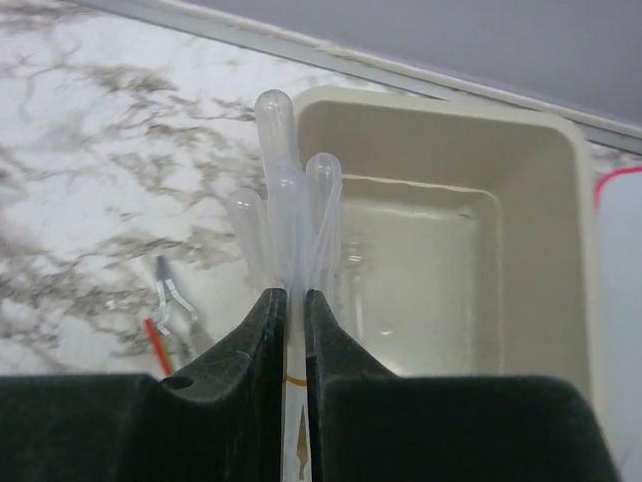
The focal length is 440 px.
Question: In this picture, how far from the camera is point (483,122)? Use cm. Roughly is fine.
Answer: Roughly 31 cm.

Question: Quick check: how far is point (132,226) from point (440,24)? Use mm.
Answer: Roughly 367 mm.

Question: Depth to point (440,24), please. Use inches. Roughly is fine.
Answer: Roughly 17 in.

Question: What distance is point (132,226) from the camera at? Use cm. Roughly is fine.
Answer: Roughly 42 cm.

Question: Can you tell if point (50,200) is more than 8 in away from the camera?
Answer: Yes.

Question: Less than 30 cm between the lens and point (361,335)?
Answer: No.

